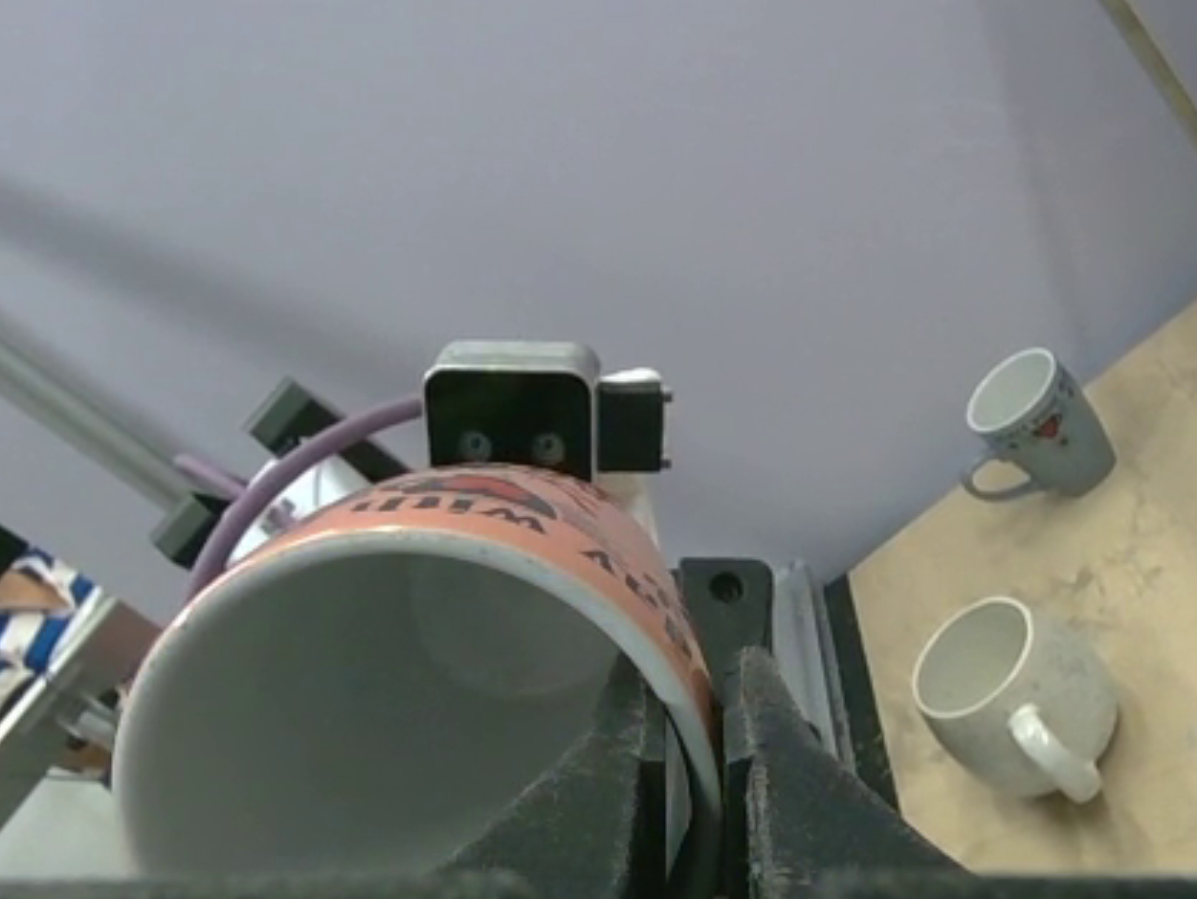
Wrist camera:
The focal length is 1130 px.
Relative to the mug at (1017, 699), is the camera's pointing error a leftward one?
Yes.
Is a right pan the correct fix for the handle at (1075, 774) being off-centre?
Yes.
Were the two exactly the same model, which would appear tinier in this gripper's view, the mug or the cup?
The mug.
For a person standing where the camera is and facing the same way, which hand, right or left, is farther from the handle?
Left.
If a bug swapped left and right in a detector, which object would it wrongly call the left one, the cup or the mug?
The mug.
